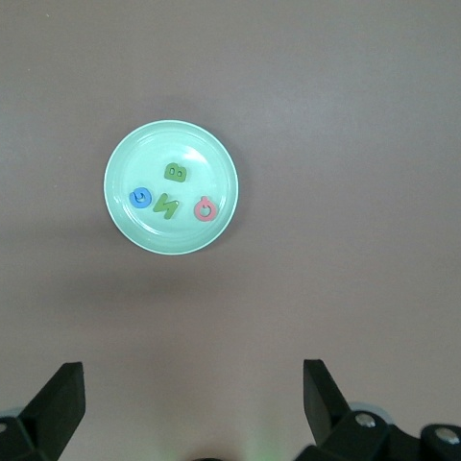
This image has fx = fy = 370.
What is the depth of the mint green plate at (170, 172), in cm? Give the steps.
Real span ≈ 19.8 cm
Edge pixels: (170, 120), (170, 254)
Span in pixels = 254 − 120 = 134 px
Distance = focal length × real span / span in pixels = 370 × 19.8 / 134 = 54.7 cm
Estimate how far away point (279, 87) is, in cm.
54.3
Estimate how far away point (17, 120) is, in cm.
55.8
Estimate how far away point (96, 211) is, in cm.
58.1
